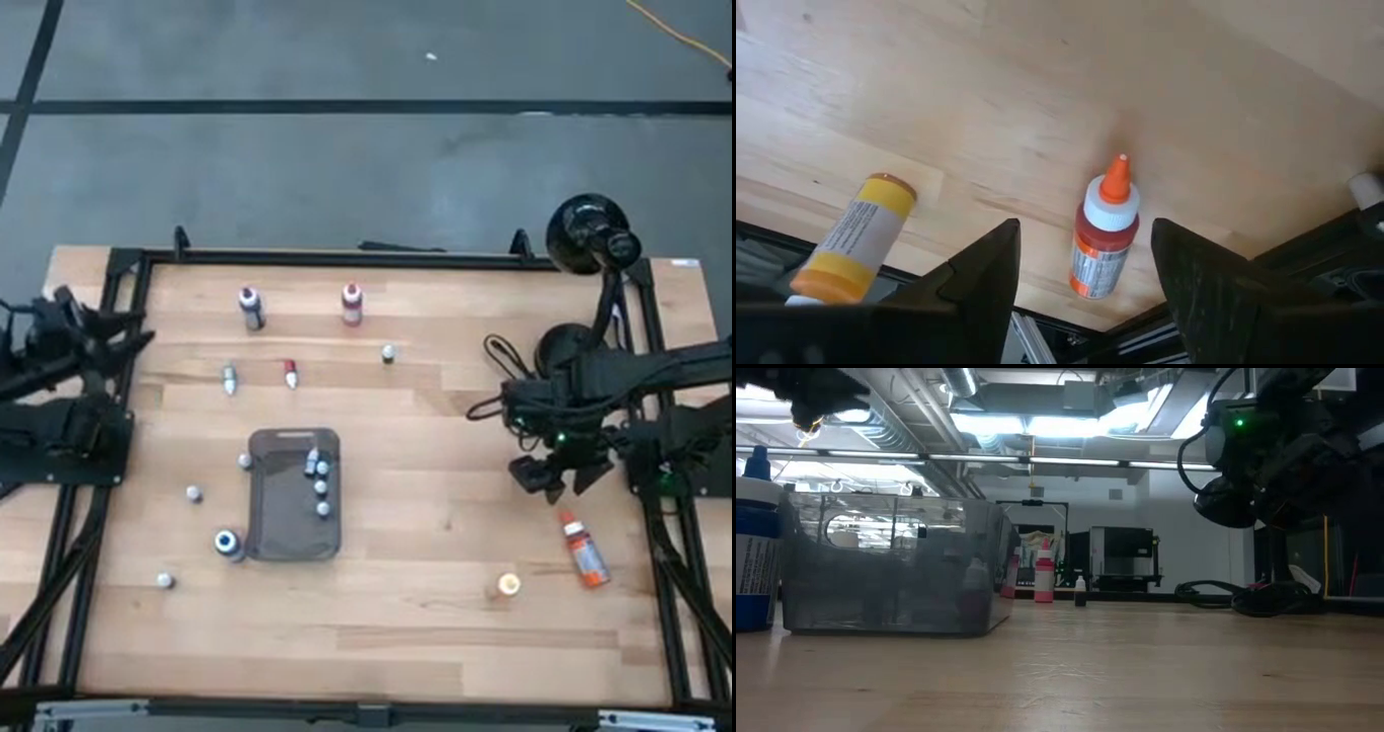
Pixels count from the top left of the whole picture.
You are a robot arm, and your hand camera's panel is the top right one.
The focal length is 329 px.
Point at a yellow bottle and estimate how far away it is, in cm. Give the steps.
Position in the image: (848, 241)
Endpoints: (834, 226), (882, 261)
Span in the image = sqrt((882 - 834)^2 + (261 - 226)^2) = 59 px
Physical span: about 3.4 cm
Distance from the camera = focal length * physical span / span in the image = 329 * 3.4 / 59 = 19.0 cm
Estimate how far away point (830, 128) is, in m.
0.186
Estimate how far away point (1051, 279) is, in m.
0.281
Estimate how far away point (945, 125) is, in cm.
16.8
